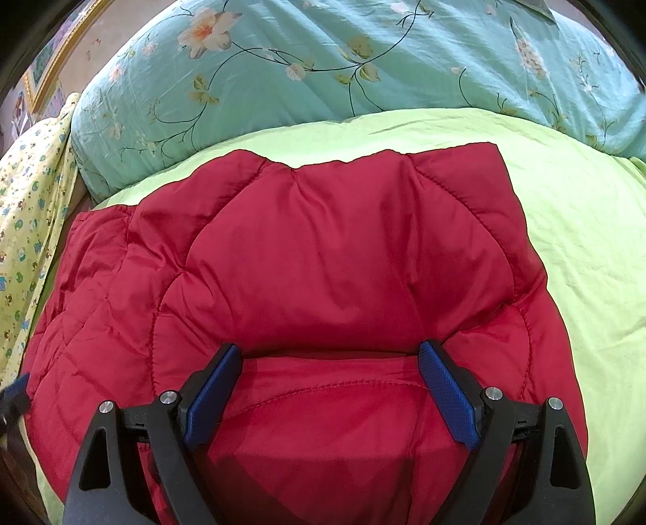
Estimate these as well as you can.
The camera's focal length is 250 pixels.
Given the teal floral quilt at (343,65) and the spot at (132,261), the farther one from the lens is the teal floral quilt at (343,65).
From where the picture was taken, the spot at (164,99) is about 0.289 meters away.
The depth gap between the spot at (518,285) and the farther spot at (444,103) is 0.183 meters.
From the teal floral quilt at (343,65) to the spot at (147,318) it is 0.386 meters.
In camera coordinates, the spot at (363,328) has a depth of 0.101 meters.
